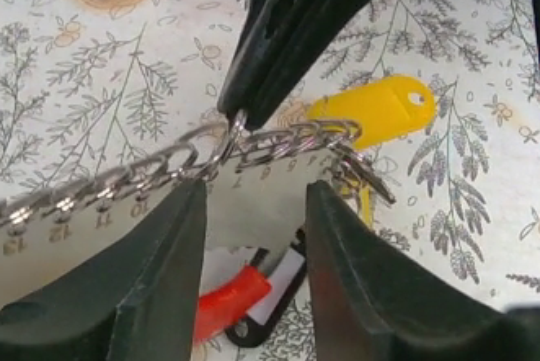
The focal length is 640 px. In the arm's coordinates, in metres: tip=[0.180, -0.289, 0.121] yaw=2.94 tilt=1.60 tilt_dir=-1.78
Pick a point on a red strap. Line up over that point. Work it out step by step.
Red strap: at (225, 303)
Where the gripper would land: (248, 359)
Gap right in the image ~ -0.007 m
Gap up in the image ~ 0.006 m
Image right, in the arm's axes = (cos(yaw), sin(yaw)) = (cos(2.94), sin(2.94)) = (-0.980, 0.200)
Image up, in the arm's axes = (-sin(yaw), cos(yaw)) = (-0.200, -0.980)
Move = gap right * image right + gap up * image up = -0.007 * (-0.980, 0.200) + 0.006 * (-0.200, -0.980) = (0.006, -0.007) m
New position = tip + move = (0.180, -0.289) + (0.006, -0.007) = (0.186, -0.296) m
Length of the move = sqrt(0.006**2 + (-0.007)**2) = 0.009 m
Already lined up (within 0.02 m)? 0.009 < 0.02, so yes
